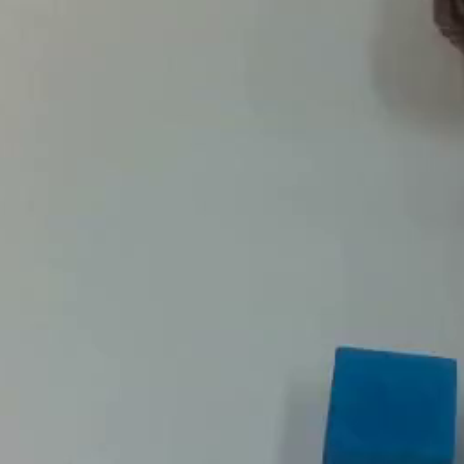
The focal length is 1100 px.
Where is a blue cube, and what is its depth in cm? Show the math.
Pixel: (387, 436)
Edges: (326, 428), (456, 441)
Span in the image = √((456 - 326)² + (441 - 428)²) = 131 px
True span ≈ 4.9 cm
Depth = focal length · true span / span in the image = 1100 · 4.9 / 131 = 41.1 cm
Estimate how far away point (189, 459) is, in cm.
47.1
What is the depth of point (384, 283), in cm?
53.2
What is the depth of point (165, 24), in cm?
66.8
